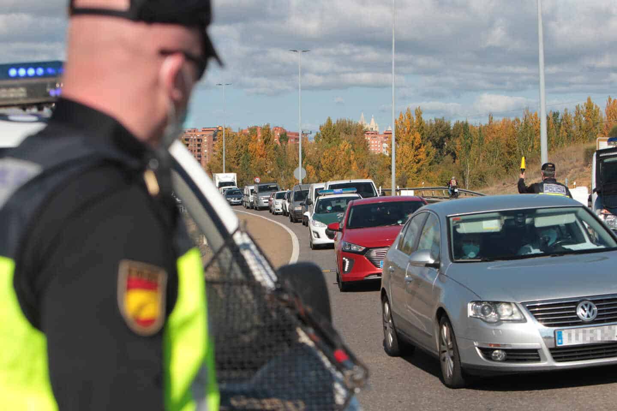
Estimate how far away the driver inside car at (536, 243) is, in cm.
834.4
